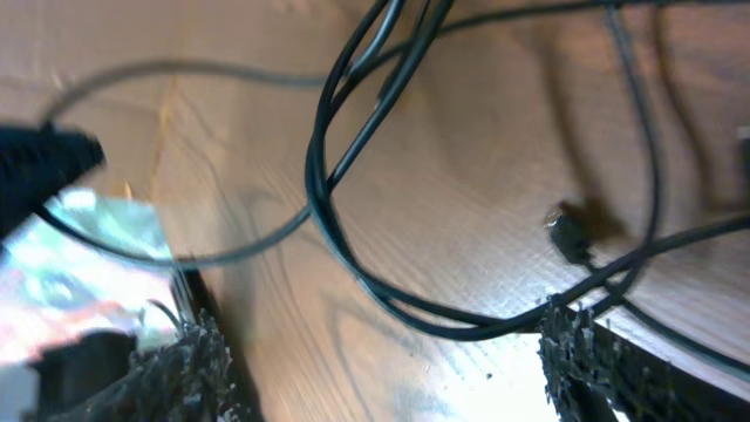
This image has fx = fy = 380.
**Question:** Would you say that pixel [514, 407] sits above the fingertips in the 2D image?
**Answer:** No.

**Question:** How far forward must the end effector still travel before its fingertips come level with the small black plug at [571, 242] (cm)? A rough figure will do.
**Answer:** 8 cm.

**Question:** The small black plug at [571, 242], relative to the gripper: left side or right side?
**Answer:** Right.

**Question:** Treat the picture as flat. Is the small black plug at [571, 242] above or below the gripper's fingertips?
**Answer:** Above.

